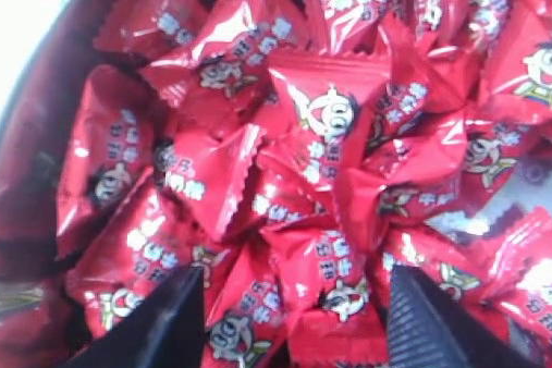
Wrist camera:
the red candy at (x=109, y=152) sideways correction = left: 45 mm
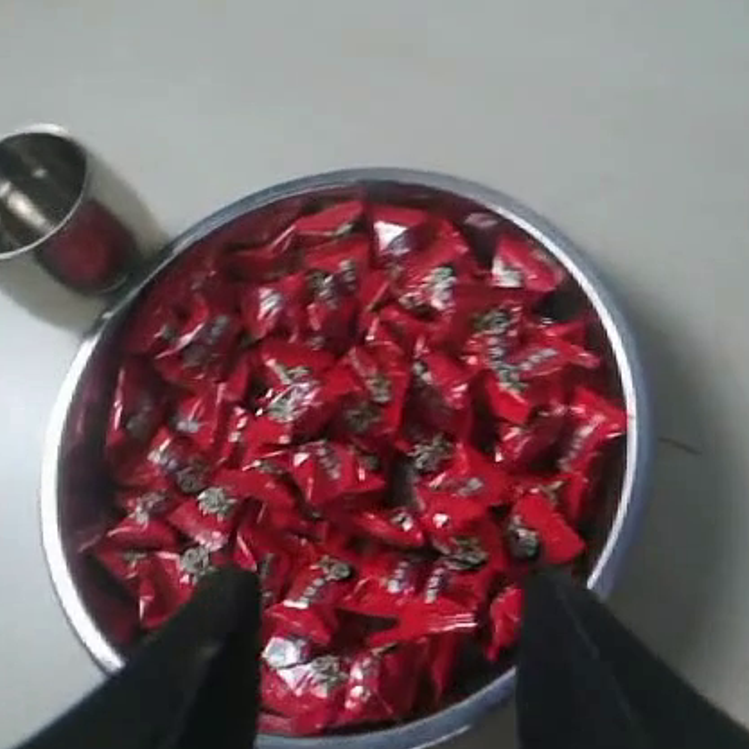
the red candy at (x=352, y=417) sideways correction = left: 14 mm
